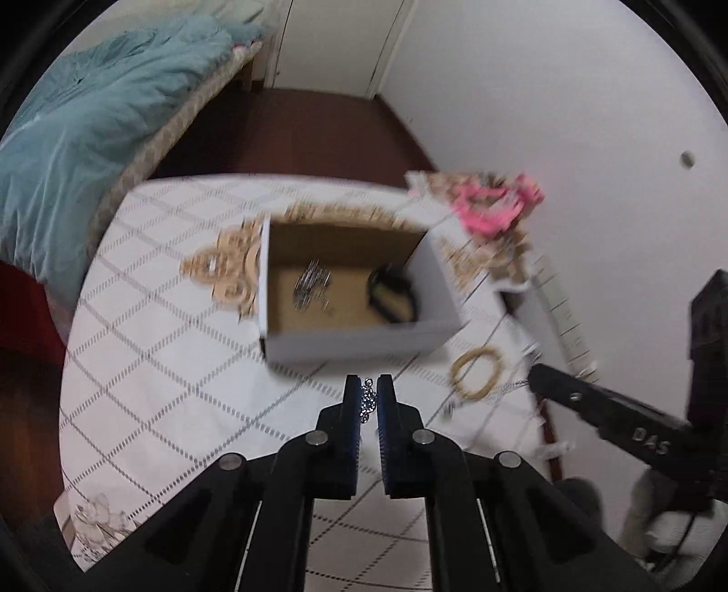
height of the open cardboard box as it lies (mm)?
Its top is 70mm up.
